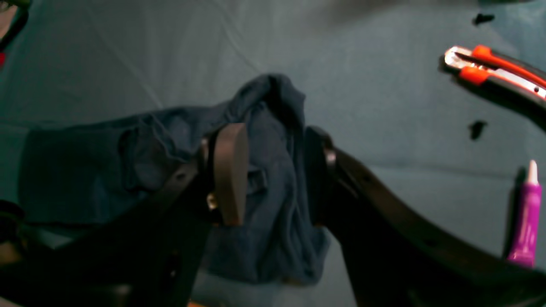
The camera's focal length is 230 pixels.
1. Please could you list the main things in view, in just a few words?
Dark cloth, utility knife, purple marker-like object, black gripper, grey surface.
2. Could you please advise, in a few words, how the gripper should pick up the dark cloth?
Pinch a raised fold and lift gently.
3. Which has the larger depth value, the purple tube at (x=527, y=217) or the spot at (x=508, y=15)?
spot at (x=508, y=15)
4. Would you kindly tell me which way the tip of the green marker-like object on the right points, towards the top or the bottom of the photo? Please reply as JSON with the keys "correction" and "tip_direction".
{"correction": "The marker-like object on the right is pinkish purple, not green.", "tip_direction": "top"}
